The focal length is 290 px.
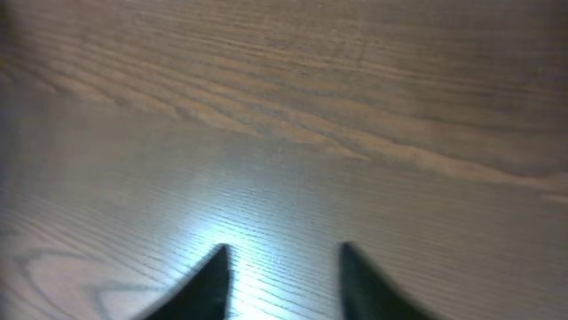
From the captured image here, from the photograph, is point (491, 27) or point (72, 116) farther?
point (72, 116)

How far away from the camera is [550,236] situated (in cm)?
23.2

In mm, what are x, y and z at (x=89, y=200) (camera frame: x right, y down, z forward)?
(-225, 49, 334)

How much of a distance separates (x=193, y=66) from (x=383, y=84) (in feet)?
0.644

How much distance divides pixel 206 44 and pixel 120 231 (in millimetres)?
228

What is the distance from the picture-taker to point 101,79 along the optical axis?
0.334 meters

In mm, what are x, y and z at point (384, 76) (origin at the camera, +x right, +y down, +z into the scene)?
(95, -76, 264)

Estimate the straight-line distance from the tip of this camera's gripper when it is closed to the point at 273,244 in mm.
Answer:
195

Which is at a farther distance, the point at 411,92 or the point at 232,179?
the point at 232,179

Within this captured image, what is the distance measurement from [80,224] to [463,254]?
0.404 m

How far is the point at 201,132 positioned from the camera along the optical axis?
30.4cm

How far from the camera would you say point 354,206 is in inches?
10.52

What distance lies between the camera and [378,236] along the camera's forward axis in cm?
26.2

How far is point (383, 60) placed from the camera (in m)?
0.265

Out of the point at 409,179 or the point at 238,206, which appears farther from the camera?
the point at 238,206

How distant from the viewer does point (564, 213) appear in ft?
0.757

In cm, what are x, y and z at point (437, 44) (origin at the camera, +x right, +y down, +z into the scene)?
(14.0, -10.2, 25.5)

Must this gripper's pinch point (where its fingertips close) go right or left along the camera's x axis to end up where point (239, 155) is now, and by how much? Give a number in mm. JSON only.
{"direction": "left", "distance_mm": 43}

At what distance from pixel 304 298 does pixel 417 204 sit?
13.7cm

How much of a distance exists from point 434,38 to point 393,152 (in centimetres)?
10.8

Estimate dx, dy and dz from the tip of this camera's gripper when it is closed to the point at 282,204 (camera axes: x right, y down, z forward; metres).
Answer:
(0.002, 0.010, 0.188)

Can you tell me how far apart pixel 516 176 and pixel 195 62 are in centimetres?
31.9

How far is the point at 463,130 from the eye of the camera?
0.815ft

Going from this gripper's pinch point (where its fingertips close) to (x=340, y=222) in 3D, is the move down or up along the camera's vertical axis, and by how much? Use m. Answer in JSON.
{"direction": "down", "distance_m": 0.025}

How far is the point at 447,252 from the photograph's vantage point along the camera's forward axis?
249 mm
